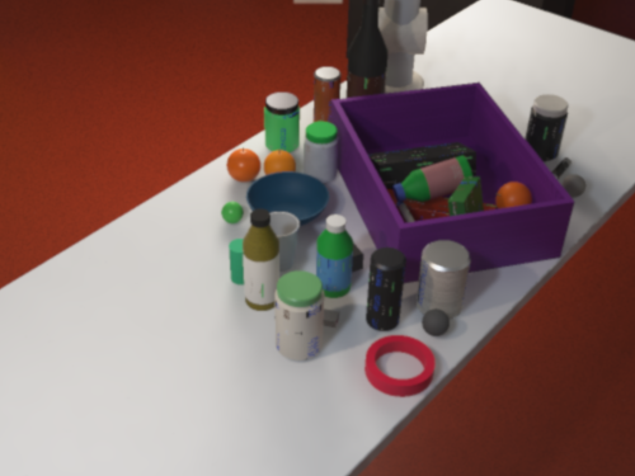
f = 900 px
- Tell me how far into the scene the can seen at (325, 93) sits, measured from the camera. (Unit: centimetres) A rough figure will do. Digits only.
= 176
- If I'm looking through this camera, how far away is the jar seen at (282, 122)? (Unit: centimetres) A rough figure will do. Digits only.
= 172
- How far away does the bottle seen at (334, 258) sit from the point where this was shot? (Unit: centimetres) A rough figure will do. Digits only.
= 140
- Is pixel (85, 202) farther from the camera than pixel (375, 378)?
= Yes
- Estimate depth: pixel (384, 178). (Unit: centimetres) A rough figure will do. Digits only.
= 163
- How much distance lies between the jar seen at (282, 122) and pixel (409, 224), point to point? (Unit: centimetres) A rough figure will do. Digits only.
= 42
